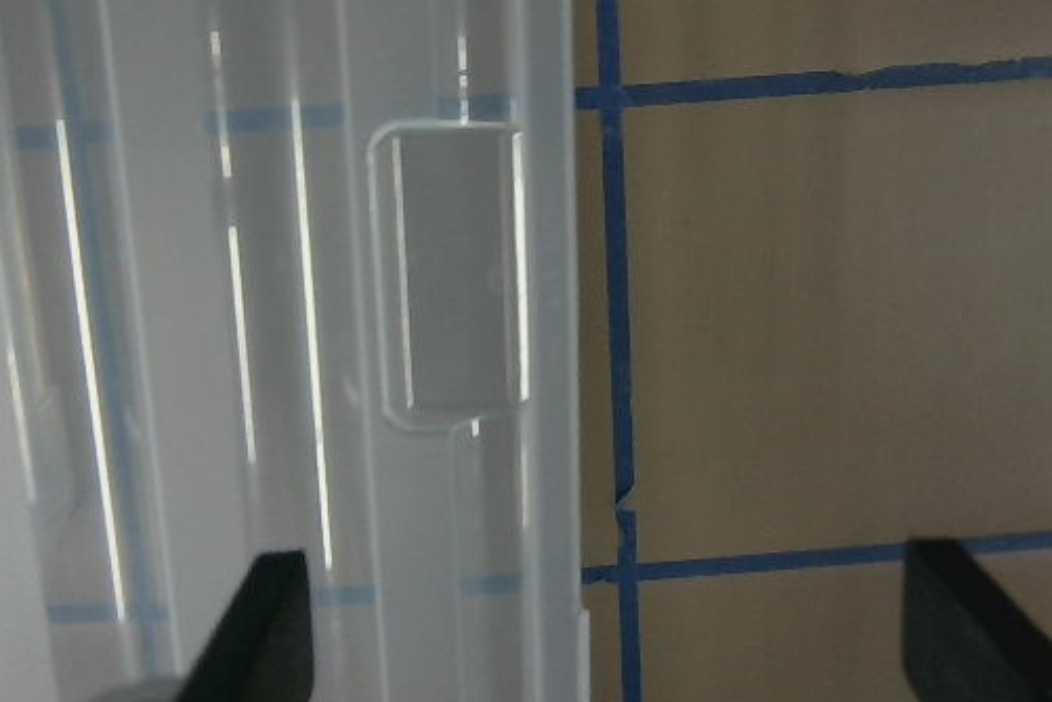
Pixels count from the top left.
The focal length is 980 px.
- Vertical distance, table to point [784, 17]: 0.0 centimetres
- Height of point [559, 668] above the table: 18.7 centimetres
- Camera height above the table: 44.4 centimetres
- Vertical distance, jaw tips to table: 30.0 centimetres
